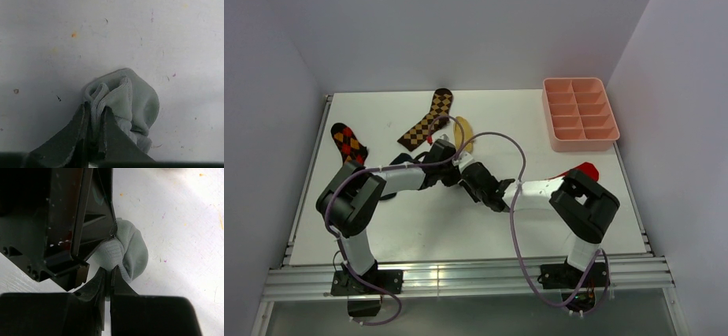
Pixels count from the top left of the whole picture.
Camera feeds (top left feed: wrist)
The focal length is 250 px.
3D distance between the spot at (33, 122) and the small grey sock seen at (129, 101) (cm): 6.0
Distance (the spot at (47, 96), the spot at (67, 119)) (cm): 2.2
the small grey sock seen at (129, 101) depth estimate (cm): 15.9
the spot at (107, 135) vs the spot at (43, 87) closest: spot at (107, 135)
